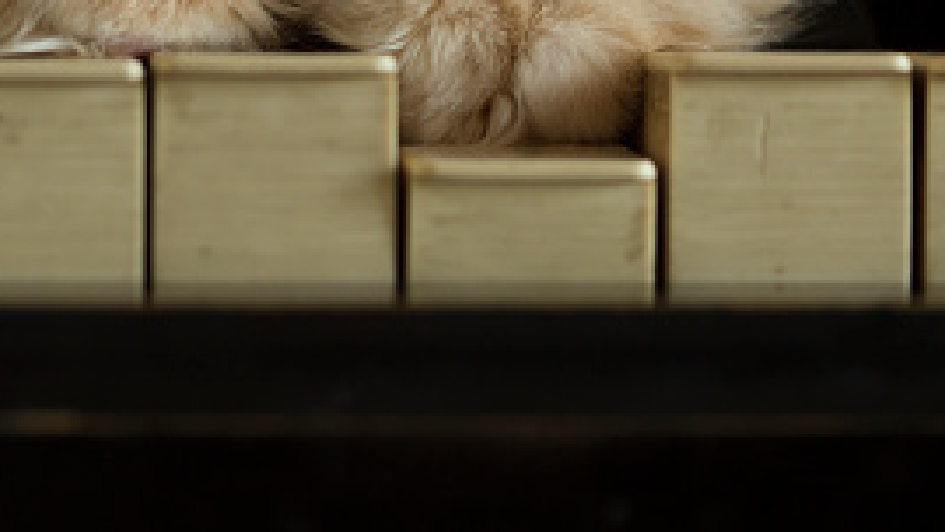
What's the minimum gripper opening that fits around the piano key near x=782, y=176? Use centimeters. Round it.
I'd put it at 3 centimeters.
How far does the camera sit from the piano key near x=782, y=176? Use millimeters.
Somewhere near 240 millimeters.
